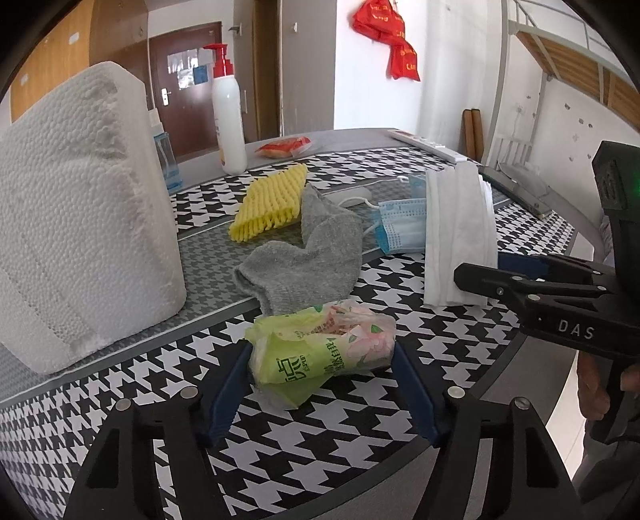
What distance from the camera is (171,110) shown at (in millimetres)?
2295

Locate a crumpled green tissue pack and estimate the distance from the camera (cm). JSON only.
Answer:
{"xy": [320, 348], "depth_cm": 10.0}

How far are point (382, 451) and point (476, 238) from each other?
0.150 meters

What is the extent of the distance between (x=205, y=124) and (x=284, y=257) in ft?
12.204

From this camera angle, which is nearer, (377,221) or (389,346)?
(389,346)

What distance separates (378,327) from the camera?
109mm

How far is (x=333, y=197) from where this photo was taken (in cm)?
22.8

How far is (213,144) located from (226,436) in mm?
3853

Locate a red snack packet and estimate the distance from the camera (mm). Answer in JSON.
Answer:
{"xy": [285, 145], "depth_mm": 337}

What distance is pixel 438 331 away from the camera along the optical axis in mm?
141

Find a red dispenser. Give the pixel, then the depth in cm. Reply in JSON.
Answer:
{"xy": [229, 116], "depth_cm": 24.7}

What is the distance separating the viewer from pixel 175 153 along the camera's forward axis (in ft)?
8.968

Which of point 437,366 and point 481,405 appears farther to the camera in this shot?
point 437,366

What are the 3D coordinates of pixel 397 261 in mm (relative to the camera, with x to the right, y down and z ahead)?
(59, -13, 185)

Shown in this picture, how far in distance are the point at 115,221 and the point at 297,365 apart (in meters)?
0.111

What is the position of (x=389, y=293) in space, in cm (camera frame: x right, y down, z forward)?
(4.6, 1.0, 16.3)

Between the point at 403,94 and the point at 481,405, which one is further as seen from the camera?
the point at 403,94

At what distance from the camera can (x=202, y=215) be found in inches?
9.23

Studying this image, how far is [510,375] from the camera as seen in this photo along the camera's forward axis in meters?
0.114

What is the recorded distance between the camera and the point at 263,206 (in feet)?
0.642
